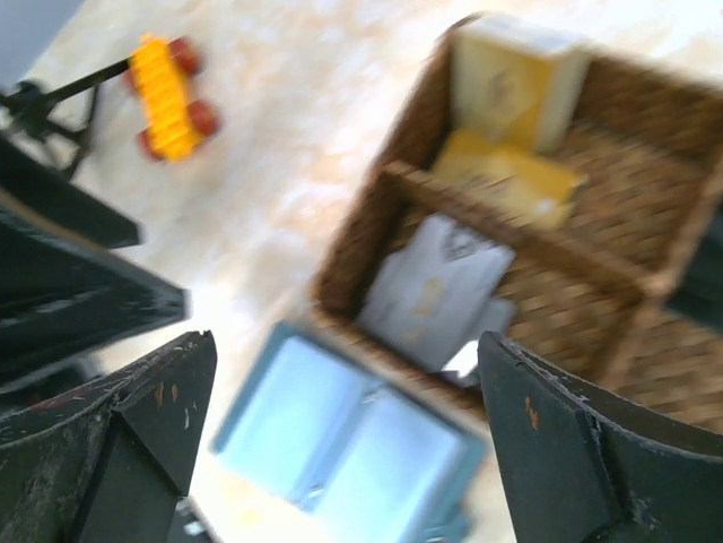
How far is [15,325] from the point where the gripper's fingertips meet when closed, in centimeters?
11.2

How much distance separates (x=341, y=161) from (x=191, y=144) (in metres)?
0.13

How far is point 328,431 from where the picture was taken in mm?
318

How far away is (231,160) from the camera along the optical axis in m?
0.39

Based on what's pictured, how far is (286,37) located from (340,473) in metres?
0.33

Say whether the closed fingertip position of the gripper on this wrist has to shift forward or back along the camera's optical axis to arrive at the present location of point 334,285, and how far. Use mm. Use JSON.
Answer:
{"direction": "forward", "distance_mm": 137}

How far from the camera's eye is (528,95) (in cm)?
27.5

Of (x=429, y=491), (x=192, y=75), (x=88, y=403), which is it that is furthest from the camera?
(x=192, y=75)

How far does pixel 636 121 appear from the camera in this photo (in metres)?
0.28

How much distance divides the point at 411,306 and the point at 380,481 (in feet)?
0.36

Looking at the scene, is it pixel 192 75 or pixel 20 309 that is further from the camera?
pixel 192 75

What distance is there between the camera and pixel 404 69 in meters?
0.36

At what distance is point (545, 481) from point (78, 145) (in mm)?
460

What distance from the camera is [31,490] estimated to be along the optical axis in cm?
6.4

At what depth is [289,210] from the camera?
367 millimetres

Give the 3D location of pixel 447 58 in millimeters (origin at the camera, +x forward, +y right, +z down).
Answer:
(276, 49, -120)

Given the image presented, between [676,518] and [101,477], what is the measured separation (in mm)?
87

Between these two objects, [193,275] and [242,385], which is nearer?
[242,385]

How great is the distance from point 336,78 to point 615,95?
199 mm

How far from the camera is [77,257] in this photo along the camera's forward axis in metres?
0.17

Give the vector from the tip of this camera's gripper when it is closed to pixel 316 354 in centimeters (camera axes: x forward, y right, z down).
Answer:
(16.7, -2.3, 3.2)

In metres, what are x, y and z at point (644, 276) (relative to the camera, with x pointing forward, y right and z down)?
(0.221, 0.128, 0.002)

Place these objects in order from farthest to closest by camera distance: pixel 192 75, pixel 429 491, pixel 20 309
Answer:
pixel 192 75
pixel 429 491
pixel 20 309

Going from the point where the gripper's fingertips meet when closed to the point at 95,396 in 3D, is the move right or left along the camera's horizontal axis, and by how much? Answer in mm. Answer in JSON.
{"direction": "left", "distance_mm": 45}

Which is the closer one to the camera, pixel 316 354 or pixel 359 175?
pixel 316 354

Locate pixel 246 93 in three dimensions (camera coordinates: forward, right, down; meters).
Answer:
(0.399, -0.094, -0.146)

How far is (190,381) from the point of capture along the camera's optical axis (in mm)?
127
